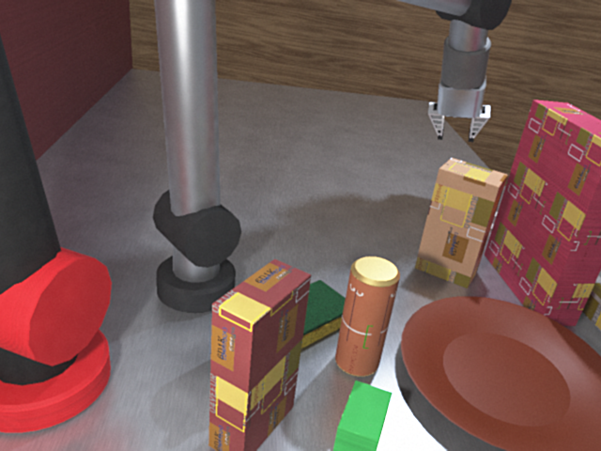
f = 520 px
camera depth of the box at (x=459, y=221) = 73.4 cm
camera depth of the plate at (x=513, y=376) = 60.7 cm
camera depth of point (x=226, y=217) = 62.3 cm
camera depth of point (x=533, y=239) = 72.1 cm
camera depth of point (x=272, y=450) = 49.8 cm
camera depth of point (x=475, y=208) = 71.4 cm
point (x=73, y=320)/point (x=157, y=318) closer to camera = point (x=73, y=320)
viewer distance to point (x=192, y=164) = 58.0 cm
